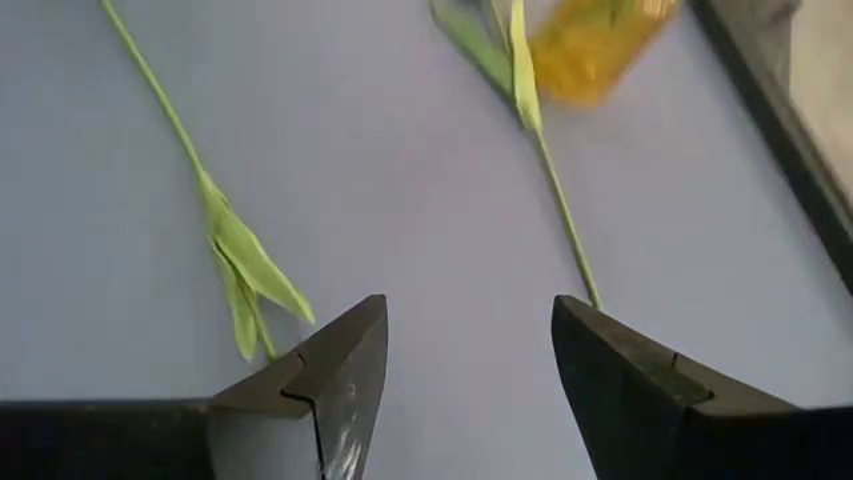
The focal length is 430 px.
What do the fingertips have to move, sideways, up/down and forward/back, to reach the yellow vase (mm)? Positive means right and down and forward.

(88, -84, 193)

